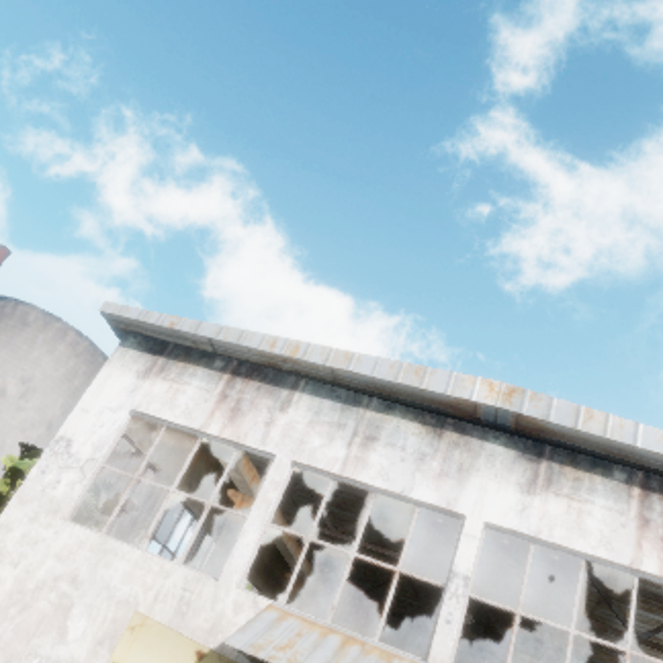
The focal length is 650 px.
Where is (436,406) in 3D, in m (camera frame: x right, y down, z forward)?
(2.34, 1.57, 14.20)

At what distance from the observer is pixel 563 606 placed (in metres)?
22.2

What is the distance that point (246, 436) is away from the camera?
14516mm

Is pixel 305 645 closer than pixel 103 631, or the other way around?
pixel 305 645

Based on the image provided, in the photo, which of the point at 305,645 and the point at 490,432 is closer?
the point at 305,645

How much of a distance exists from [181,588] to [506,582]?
44.2 ft

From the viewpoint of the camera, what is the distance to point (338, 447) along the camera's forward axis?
1404 centimetres

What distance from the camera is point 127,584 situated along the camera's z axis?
43.1 ft

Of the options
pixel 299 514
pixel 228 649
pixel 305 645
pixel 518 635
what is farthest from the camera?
pixel 518 635

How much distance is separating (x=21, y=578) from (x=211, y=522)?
32.9ft

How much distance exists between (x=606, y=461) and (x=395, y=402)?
177 inches

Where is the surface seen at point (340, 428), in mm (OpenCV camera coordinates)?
(262, 2035, 14275)

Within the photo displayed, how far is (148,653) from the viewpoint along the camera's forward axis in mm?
10544

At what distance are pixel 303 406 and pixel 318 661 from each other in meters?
5.33

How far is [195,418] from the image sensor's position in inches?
590

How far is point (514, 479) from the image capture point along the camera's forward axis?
1304 cm

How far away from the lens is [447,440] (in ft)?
45.1

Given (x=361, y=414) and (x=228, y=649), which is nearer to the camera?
(x=228, y=649)

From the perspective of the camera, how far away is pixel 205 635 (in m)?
12.4

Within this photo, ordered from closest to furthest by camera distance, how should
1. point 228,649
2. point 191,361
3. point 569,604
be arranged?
point 228,649 → point 191,361 → point 569,604

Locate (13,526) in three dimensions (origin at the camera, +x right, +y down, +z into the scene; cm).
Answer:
(-645, 394, 1419)

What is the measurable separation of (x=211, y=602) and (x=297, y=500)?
35.7ft

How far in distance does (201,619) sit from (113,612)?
1.71m
